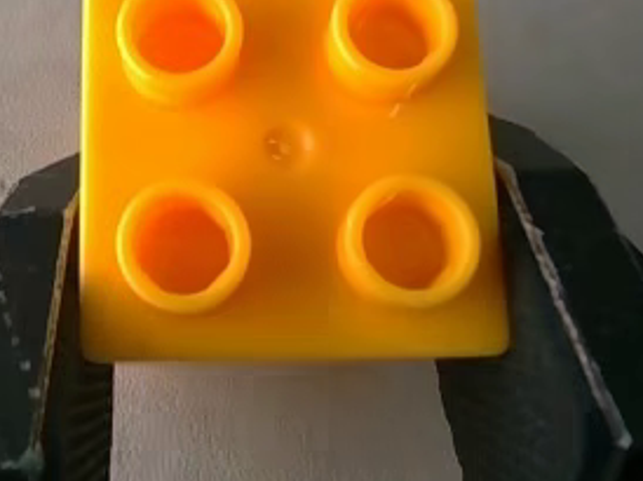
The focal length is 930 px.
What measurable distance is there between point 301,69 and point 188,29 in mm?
10

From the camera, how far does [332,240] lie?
75 millimetres

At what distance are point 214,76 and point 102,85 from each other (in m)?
0.01

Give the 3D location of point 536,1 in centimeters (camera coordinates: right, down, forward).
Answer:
(2.6, -3.0, 11.6)

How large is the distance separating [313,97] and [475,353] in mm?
24

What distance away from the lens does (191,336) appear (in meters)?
0.07

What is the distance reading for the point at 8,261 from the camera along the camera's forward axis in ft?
0.24

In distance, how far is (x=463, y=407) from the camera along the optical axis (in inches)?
3.55

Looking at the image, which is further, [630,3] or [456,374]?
[630,3]

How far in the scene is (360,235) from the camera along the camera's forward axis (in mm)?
73

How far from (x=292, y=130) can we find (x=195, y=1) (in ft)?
0.04

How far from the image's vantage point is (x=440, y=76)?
3.06 inches

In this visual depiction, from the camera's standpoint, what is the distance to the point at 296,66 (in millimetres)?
76

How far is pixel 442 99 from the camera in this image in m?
0.08

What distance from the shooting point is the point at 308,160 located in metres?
0.08

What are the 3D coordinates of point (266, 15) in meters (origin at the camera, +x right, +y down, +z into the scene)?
(-0.005, -0.019, 0.077)

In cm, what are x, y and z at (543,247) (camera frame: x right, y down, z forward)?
(1.7, 0.0, 7.5)

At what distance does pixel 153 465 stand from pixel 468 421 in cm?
3.0
